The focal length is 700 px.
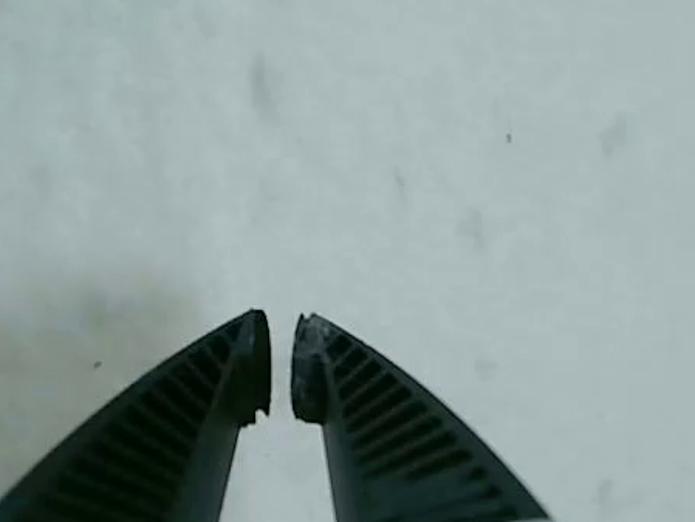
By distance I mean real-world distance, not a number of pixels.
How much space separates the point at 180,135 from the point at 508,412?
0.101 meters

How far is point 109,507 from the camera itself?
0.280ft

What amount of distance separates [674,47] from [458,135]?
8.0cm

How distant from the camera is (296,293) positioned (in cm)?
15.6

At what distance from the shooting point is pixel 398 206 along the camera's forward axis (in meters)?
0.169

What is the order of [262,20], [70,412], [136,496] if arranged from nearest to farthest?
[136,496], [70,412], [262,20]

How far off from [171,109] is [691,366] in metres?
0.152

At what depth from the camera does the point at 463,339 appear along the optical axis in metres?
0.172

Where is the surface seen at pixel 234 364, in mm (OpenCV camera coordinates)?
(-19, 17, 115)

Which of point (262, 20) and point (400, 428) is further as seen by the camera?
point (262, 20)

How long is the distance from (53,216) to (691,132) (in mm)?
175

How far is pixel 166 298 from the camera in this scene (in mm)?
145

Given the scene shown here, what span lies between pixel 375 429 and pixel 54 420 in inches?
2.74

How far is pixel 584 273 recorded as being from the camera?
0.188 metres

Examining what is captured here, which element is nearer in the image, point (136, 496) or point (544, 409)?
point (136, 496)

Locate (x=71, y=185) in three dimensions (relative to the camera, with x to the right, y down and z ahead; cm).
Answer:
(-5.6, -1.5, 14.0)

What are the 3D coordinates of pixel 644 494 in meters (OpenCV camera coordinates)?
(0.075, 0.059, 0.187)

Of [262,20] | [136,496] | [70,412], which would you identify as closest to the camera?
[136,496]

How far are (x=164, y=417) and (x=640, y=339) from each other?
137mm

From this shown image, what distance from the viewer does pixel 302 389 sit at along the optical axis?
12.0 centimetres

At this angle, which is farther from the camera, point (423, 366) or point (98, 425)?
point (423, 366)

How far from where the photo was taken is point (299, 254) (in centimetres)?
15.8

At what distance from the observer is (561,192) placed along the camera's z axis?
0.189 meters
